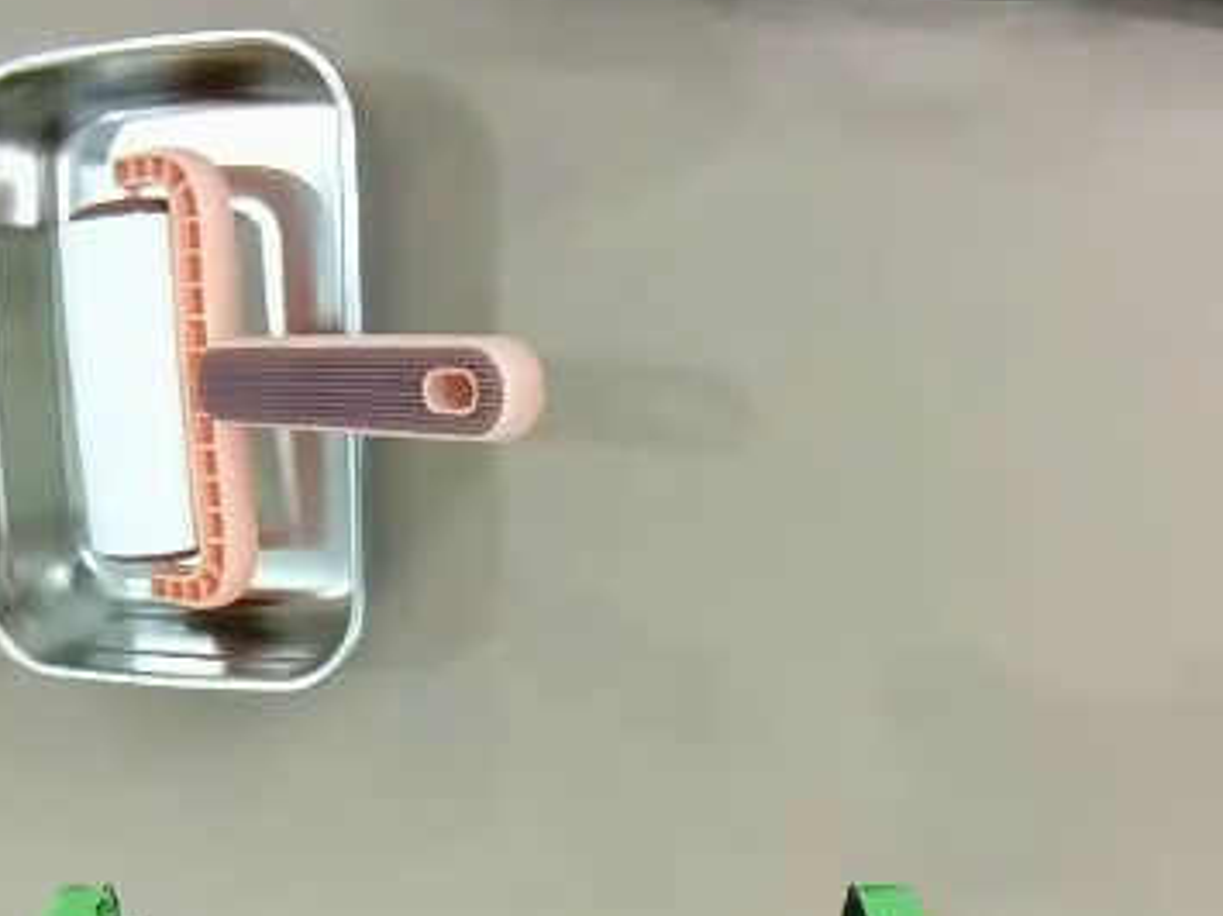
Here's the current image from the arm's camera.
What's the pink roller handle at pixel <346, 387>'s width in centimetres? 2.4 centimeters
